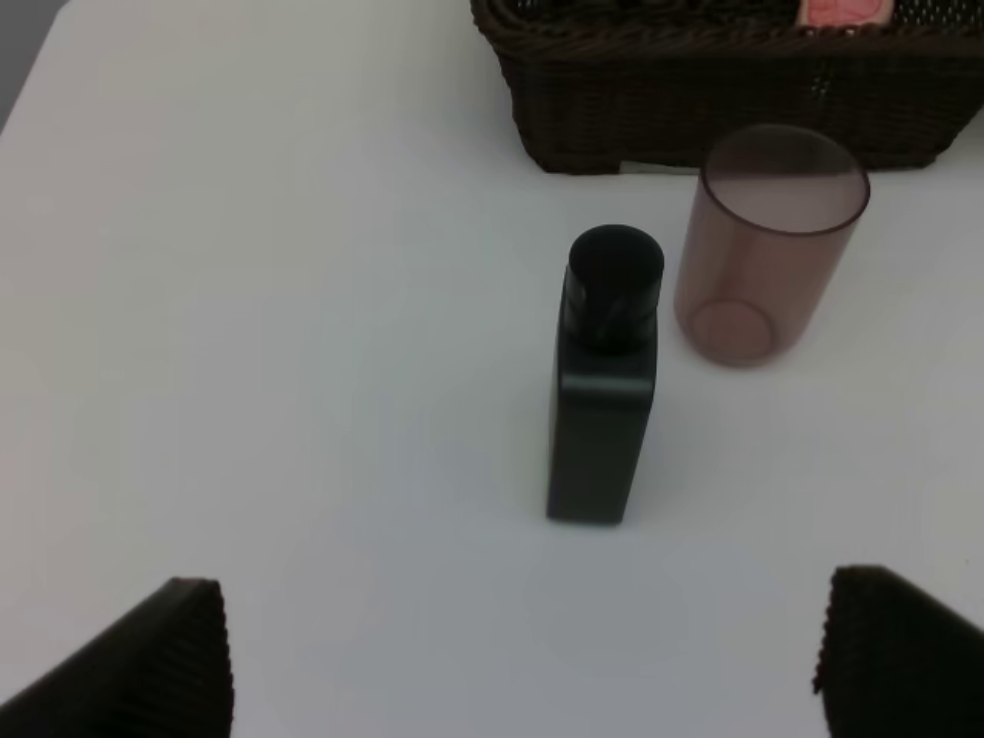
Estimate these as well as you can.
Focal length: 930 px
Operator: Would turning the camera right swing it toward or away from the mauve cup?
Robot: toward
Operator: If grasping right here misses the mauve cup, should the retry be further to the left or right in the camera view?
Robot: right
